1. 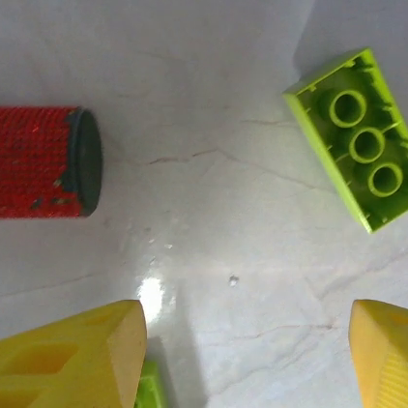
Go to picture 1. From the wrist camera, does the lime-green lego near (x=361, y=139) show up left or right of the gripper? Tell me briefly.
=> Looks like right.
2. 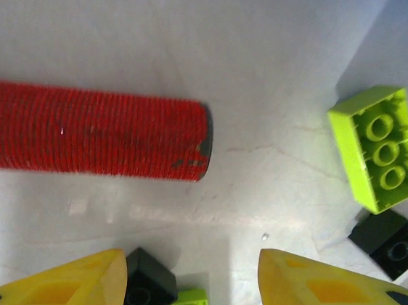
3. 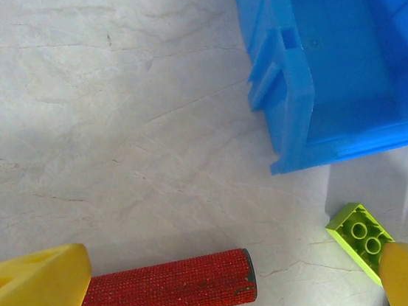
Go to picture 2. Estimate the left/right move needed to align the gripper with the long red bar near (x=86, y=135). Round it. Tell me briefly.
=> Maybe 4 centimetres left.
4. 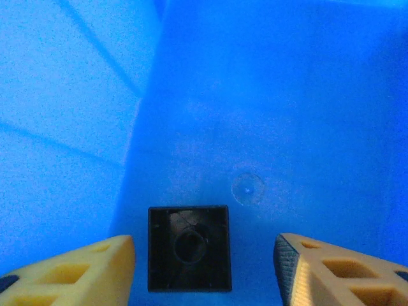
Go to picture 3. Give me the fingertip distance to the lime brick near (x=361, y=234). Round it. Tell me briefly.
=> About 18 centimetres from the lime brick near (x=361, y=234).
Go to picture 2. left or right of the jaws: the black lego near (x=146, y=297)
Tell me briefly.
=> Left, as far as I can tell.
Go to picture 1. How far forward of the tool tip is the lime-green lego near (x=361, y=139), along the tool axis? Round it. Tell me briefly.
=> 7 centimetres more.
